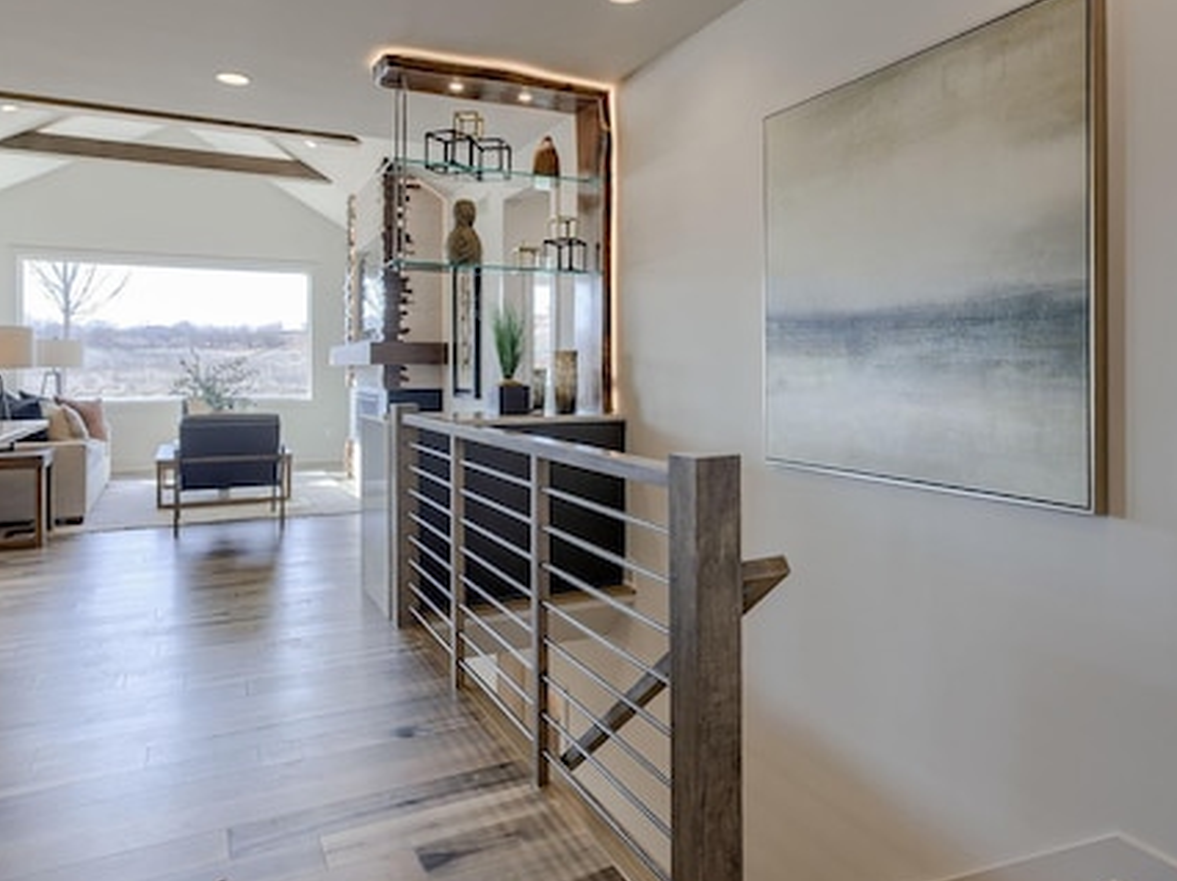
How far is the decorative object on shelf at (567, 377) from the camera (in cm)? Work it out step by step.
Edge pixels: (566, 349), (566, 414)
Physical size ~ 31.5 cm
Size in the image = 414 - 349 = 65 px
Focal length ~ 820 px
Distance from the camera = focal length * physical size / size in the image = 820 * 31.5 / 65 = 397.4 cm
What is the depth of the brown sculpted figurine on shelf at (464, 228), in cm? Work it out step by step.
Edge pixels: (463, 198), (463, 266)
Physical size ~ 32.2 cm
Size in the image = 266 - 198 = 68 px
Distance from the camera = focal length * physical size / size in the image = 820 * 32.2 / 68 = 388.3 cm
